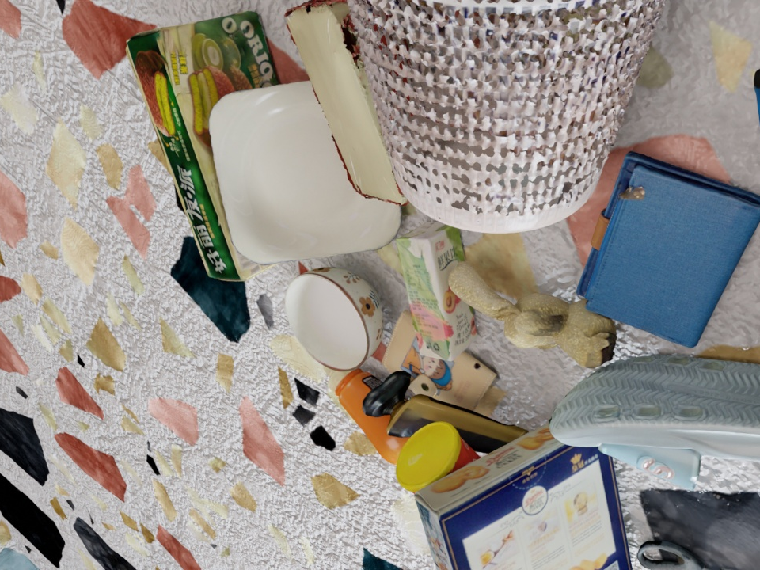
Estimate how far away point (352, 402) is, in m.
0.777
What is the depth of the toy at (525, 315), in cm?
62.4
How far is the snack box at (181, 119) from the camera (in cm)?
71.1
